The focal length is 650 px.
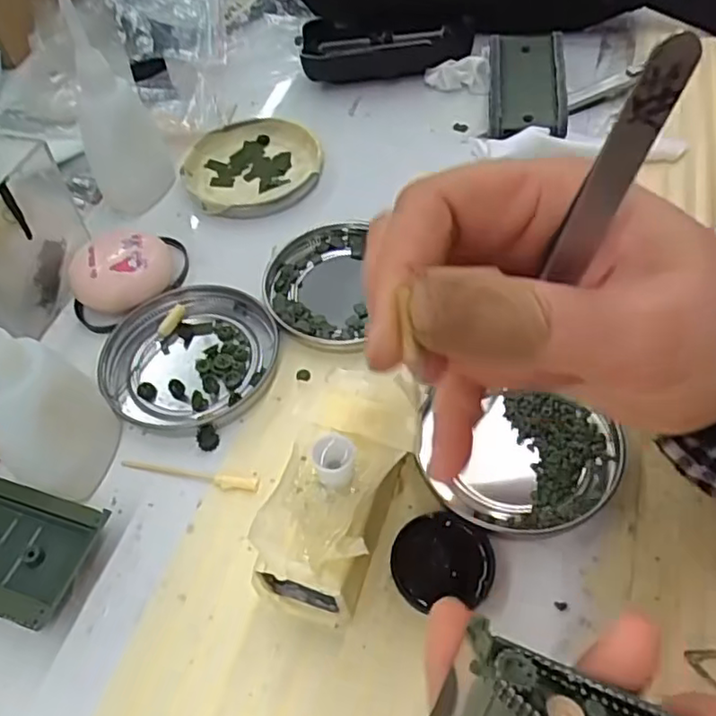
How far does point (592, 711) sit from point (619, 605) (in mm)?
98

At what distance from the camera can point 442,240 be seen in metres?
0.151

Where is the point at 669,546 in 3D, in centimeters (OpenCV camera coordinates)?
(11.2, 6.8, 23.6)

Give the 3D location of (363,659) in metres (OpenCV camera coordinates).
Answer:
(0.002, 0.101, 0.220)

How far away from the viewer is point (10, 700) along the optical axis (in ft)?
0.722

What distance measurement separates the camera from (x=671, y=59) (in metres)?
0.125

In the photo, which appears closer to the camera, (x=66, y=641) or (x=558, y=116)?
(x=66, y=641)

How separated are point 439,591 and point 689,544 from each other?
9.3cm

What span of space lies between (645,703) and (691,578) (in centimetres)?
10.7

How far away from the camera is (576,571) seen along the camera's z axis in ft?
0.765

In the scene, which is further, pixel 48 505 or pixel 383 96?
pixel 383 96

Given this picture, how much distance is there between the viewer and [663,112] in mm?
133

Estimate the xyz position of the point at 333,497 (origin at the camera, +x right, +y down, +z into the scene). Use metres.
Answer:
(-0.008, 0.047, 0.219)

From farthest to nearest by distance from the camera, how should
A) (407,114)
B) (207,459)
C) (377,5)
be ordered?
(377,5) → (407,114) → (207,459)

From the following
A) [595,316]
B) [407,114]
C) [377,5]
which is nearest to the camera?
[595,316]

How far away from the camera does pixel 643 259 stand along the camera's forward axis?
6.28 inches

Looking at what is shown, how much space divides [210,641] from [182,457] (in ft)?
0.249

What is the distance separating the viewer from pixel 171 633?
0.753 feet

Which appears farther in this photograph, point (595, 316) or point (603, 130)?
point (603, 130)

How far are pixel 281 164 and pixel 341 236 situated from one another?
0.252ft

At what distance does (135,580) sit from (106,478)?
0.047 metres

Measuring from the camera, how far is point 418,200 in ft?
0.502

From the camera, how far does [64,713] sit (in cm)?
21.6
